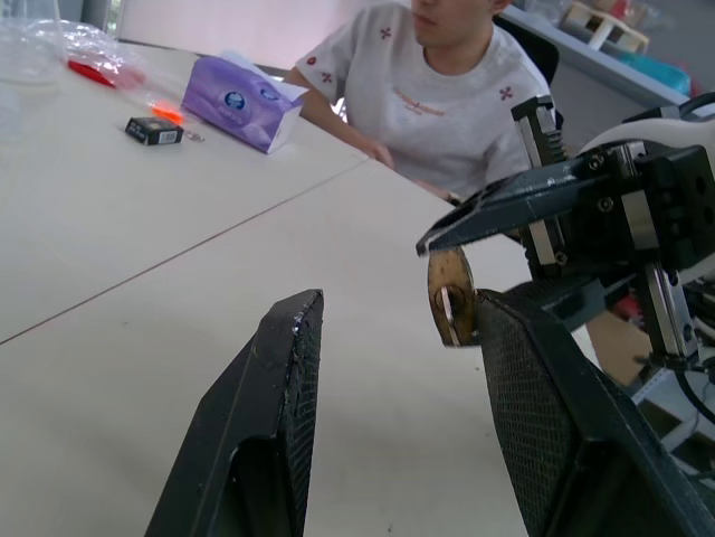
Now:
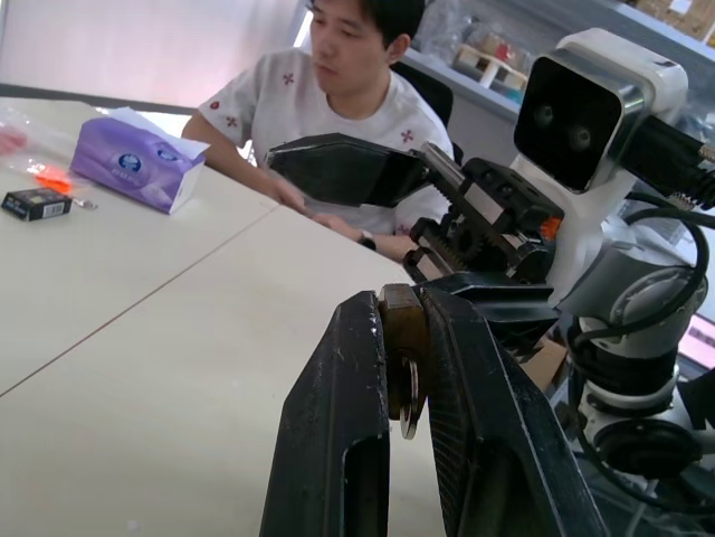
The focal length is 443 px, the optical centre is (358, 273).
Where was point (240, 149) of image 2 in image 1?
[333, 106]
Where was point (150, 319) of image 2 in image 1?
[250, 239]
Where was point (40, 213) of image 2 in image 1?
[157, 138]
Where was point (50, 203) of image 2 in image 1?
[165, 130]
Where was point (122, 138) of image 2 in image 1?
[229, 76]
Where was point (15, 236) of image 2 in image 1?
[136, 157]
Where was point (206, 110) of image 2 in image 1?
[302, 65]
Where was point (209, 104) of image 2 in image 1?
[306, 60]
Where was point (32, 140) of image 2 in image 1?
[150, 79]
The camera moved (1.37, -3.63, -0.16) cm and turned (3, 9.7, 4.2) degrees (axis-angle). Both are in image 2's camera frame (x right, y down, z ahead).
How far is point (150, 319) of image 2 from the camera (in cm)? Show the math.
Same point in image 1: (250, 239)
Lens distortion: small
With the camera's turn undone = (250, 239) rotated by (-3, -9.7, -4.2) degrees = (165, 272)
Disparity in y = 272 - 319 = -47 px
Pixels from centre = 272 - 273 = -1 px
Depth = (focal length * move down - pixels from centre * move ahead) / disparity = (443 * (-3.63) - (-1) * (-0.16)) / (-47) = (-1608.09 - 0.16) / (-47) = -1608.25 / (-47) = 34.2 cm
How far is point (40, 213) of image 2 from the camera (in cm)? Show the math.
Same point in image 1: (157, 138)
Lens distortion: small
With the camera's turn undone = (157, 138) rotated by (-3, -9.7, -4.2) degrees = (52, 170)
Disparity in y = 170 - 213 = -43 px
Pixels from centre = 170 - 273 = -103 px
Depth = (focal length * move down - pixels from centre * move ahead) / disparity = (443 * (-3.63) - (-103) * (-0.16)) / (-43) = (-1608.09 - 16.48) / (-43) = -1624.57 / (-43) = 37.8 cm
